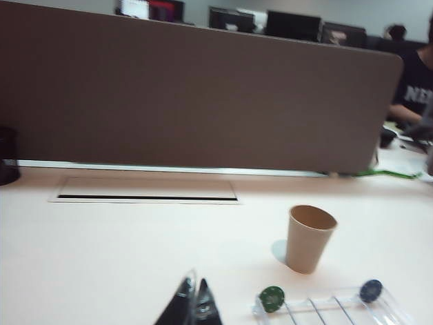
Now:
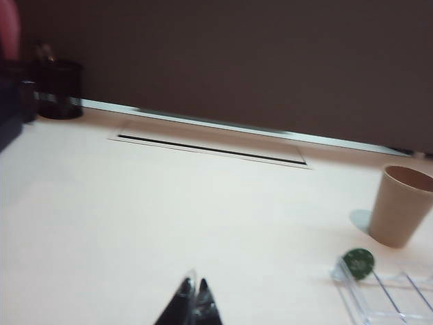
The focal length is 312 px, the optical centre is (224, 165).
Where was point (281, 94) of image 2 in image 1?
[210, 137]
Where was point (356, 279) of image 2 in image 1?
[271, 312]
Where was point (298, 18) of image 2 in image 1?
[216, 74]
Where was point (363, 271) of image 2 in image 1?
[276, 303]
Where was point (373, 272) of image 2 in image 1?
[284, 303]
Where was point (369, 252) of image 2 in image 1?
[279, 288]
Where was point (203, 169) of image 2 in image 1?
[142, 221]
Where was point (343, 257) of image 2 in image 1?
[259, 296]
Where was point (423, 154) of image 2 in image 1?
[336, 173]
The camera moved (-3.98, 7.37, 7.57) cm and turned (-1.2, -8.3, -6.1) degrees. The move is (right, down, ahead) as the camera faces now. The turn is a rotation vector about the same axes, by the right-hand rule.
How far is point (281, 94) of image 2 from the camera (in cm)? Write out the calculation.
Same point in image 1: (210, 137)
Lens distortion: small
With the camera's turn undone = (210, 137) rotated by (1.2, 8.3, 6.1) degrees = (259, 131)
Disparity in y = 131 - 94 = 37 px
Pixels from centre = 131 - 165 = -34 px
Depth = (focal length × move down - pixels from centre × move ahead) / disparity = (312 × 7.37 - (-34) × 7.57) / 37 = (2299.44 - (-257.38)) / 37 = 2556.82 / 37 = 69.1 cm
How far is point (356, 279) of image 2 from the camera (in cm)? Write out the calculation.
Same point in image 1: (271, 312)
Lens distortion: small
With the camera's turn undone = (271, 312) rotated by (1.2, 8.3, 6.1) degrees = (302, 315)
Disparity in x = 302 - 356 = -54 px
Pixels from centre = 302 - 224 = 78 px
Depth = (focal length × move right - pixels from centre × move ahead) / disparity = (312 × (-3.98) - 78 × 7.57) / (-54) = (-1241.76 - 590.46) / (-54) = -1832.22 / (-54) = 33.9 cm
